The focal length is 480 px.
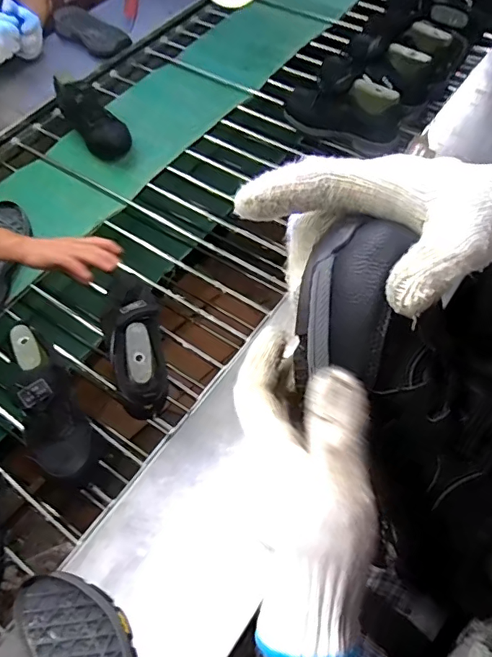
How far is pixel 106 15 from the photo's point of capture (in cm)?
136.0

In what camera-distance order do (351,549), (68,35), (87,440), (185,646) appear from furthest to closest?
(68,35)
(87,440)
(185,646)
(351,549)

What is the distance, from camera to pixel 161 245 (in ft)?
4.33

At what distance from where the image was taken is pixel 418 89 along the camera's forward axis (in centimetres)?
118.3

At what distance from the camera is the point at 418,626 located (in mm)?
345

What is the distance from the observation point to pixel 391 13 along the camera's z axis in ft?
4.89

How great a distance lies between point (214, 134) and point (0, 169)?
1.704ft

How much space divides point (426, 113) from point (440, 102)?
63 mm

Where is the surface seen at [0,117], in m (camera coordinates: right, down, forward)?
(-0.627, -0.533, 1.251)

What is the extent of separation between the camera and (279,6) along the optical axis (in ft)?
5.07

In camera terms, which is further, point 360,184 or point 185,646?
point 185,646

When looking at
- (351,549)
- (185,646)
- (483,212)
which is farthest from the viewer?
(185,646)

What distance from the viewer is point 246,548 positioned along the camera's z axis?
26.39 inches

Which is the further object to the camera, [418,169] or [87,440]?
[87,440]

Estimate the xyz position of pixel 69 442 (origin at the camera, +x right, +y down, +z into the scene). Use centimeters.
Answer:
(-26.4, 17.1, 69.8)

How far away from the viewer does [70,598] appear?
1.931 ft

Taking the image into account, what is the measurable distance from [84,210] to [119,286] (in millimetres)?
319

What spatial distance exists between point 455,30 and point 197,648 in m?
1.58

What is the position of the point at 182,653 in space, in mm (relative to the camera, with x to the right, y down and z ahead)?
(-80, 410, 578)

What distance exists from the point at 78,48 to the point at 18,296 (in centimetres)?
82.1

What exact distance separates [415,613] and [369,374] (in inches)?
8.45

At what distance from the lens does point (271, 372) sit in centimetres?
29.6

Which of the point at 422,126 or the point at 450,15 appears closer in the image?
the point at 422,126
